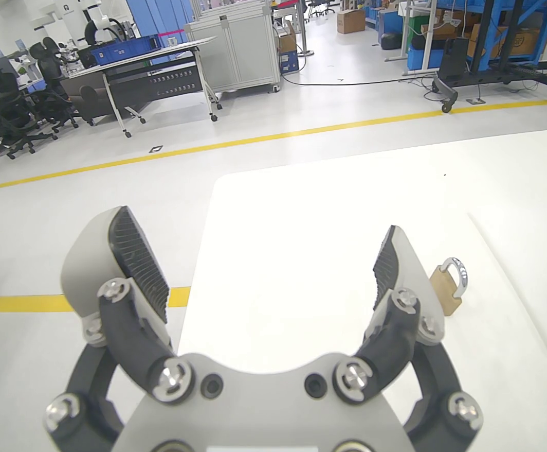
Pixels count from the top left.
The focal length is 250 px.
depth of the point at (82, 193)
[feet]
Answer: Approximately 6.7ft
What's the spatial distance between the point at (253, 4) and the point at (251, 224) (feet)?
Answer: Approximately 9.9ft
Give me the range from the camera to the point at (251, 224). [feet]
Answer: Approximately 1.3ft
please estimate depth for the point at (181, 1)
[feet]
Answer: Approximately 16.4ft
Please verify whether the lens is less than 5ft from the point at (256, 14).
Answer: No
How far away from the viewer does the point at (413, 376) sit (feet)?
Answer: Approximately 0.8ft
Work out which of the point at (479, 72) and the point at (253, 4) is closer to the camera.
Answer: The point at (479, 72)
